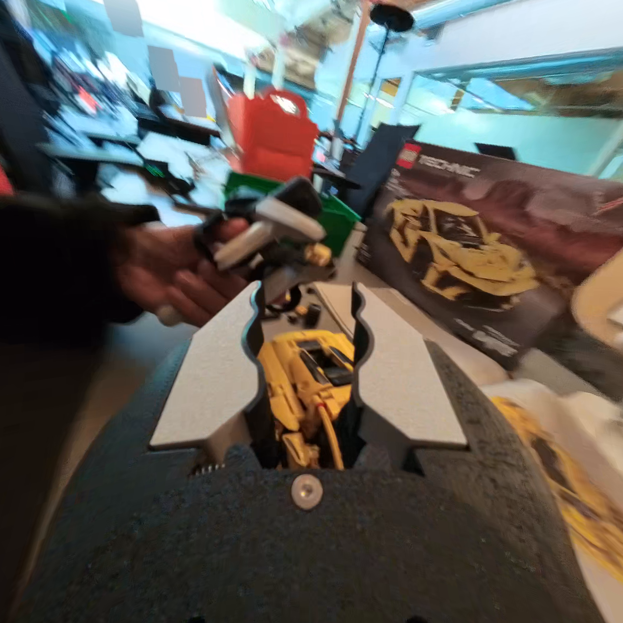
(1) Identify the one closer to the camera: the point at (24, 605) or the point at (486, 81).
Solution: point at (24, 605)
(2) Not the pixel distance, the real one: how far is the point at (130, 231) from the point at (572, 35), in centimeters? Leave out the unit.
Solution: 487.9
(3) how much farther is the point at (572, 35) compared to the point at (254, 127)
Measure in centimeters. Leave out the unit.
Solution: 191.2
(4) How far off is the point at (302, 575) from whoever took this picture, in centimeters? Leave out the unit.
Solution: 4.0
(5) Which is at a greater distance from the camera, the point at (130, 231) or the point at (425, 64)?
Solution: point at (425, 64)
